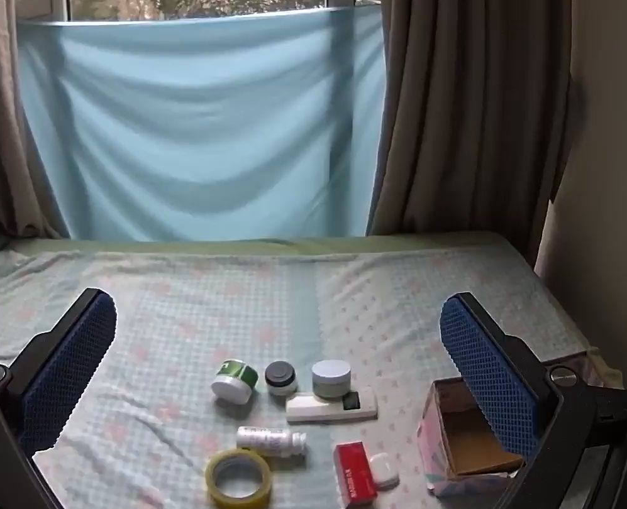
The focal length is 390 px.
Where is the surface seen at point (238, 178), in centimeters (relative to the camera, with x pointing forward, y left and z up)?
(119.7, 23.9, 23.8)

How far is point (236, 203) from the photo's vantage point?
124.2 centimetres

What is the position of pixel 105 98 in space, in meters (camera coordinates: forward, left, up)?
(1.010, 0.648, 0.465)

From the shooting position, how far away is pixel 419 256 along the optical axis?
992 millimetres

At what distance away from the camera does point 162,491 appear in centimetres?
48.6

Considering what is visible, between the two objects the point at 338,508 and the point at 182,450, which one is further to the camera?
the point at 182,450

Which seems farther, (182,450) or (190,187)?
(190,187)

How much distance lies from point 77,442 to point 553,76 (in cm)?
136.8

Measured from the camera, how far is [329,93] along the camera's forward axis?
107.8 cm

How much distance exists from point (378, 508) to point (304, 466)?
0.450 ft

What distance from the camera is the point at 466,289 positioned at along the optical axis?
0.890 metres

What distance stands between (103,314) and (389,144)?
3.199 ft

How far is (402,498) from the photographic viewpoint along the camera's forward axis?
0.499 metres

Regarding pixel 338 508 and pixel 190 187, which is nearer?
pixel 338 508

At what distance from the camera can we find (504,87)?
0.912 meters

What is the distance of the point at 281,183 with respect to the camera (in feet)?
4.002

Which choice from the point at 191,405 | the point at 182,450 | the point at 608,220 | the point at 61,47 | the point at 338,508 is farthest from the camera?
the point at 61,47

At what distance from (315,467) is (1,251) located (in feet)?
3.454

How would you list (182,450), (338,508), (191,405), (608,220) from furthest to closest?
1. (608,220)
2. (191,405)
3. (182,450)
4. (338,508)

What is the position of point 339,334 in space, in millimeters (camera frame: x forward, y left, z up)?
(791, -55, -166)

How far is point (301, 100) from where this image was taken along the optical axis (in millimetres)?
1081

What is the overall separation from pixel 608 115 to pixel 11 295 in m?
1.608

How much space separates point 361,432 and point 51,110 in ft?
4.154
